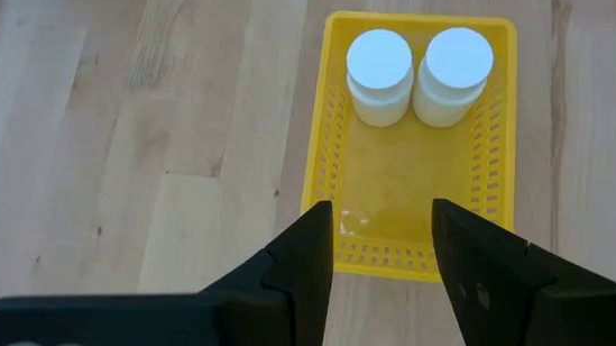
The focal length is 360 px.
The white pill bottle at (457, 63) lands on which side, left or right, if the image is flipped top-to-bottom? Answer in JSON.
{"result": "right"}
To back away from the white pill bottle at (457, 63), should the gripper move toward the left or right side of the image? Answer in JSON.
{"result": "left"}
